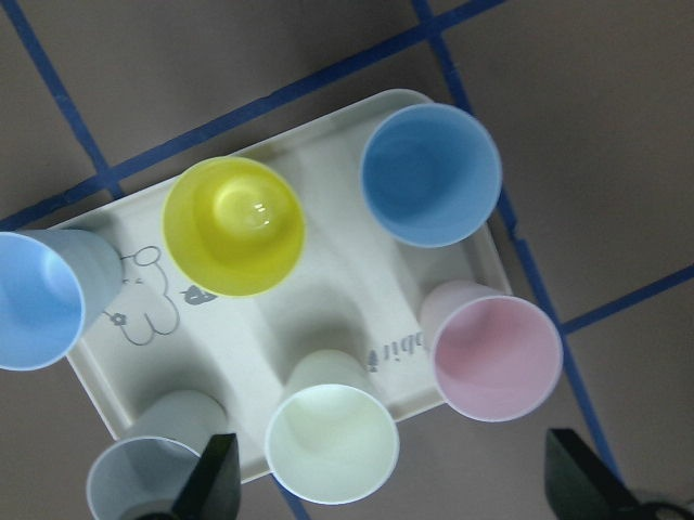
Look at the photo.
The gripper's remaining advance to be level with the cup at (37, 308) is 5 inches.
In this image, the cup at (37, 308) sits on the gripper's left.
